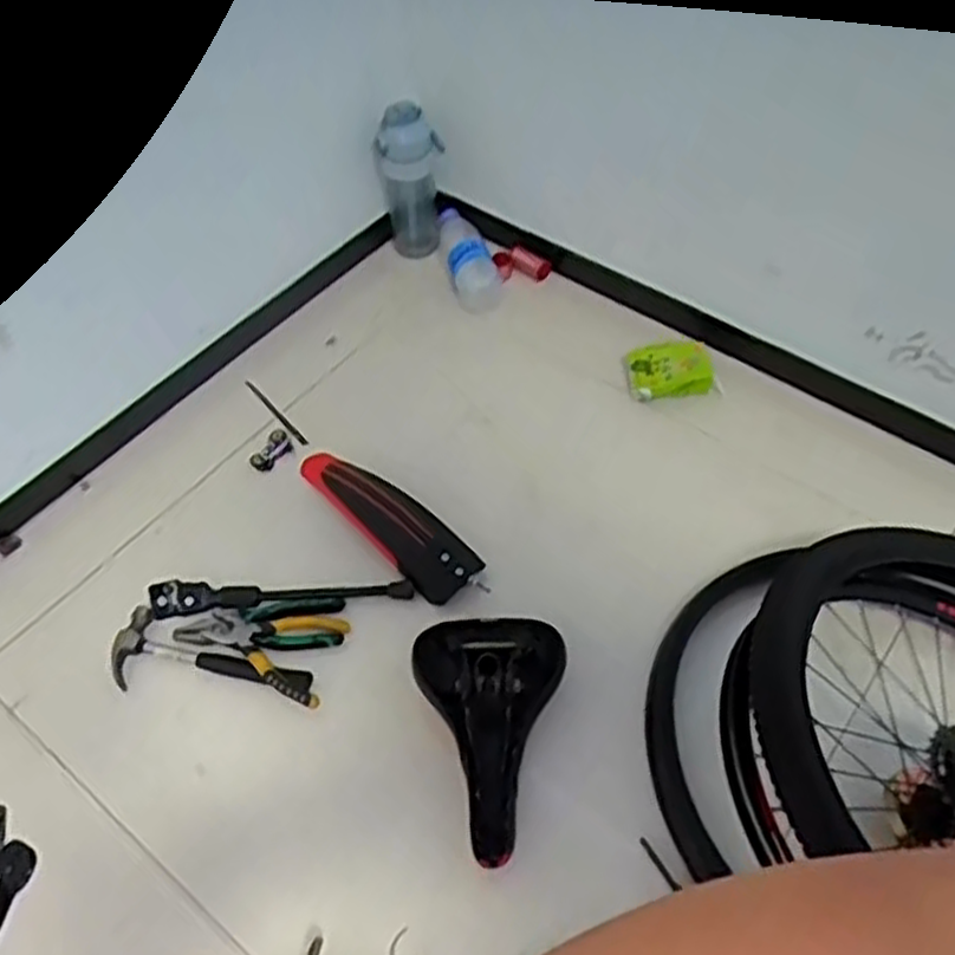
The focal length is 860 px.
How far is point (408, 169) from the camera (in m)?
1.23
